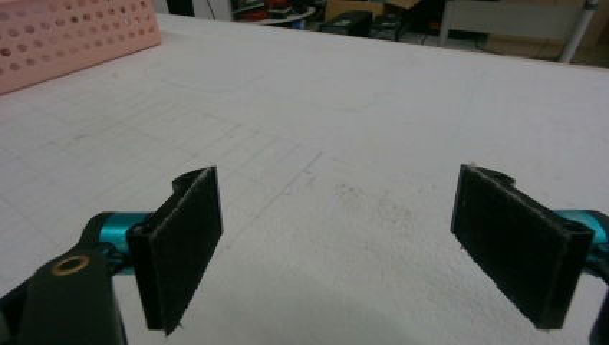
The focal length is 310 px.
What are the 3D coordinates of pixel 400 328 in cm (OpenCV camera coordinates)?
(3.8, 6.2, 12.4)

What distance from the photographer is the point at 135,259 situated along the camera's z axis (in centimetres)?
6.2

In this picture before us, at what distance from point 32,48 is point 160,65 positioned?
125mm

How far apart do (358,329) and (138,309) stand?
0.304 feet

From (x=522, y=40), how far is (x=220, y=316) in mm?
2532

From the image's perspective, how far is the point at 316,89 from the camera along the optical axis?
305 millimetres

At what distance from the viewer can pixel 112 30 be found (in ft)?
1.295

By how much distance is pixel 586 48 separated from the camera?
1.862 m

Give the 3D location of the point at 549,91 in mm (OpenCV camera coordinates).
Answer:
(223, -73, 281)

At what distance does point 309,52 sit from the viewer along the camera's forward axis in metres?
0.393

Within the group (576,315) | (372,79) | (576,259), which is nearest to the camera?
(576,259)

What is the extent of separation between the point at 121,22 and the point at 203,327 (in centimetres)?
42.2

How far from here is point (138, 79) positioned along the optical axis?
346mm

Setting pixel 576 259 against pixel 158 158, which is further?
pixel 158 158

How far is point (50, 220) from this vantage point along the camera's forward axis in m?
0.180

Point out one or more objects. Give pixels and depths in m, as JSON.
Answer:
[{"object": "basket", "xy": [71, 39], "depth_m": 0.361}, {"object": "bare white gridded mat", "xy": [345, 144], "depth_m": 0.228}]

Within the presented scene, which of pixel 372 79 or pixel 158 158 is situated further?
pixel 372 79

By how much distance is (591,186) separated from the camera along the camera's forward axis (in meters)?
0.182
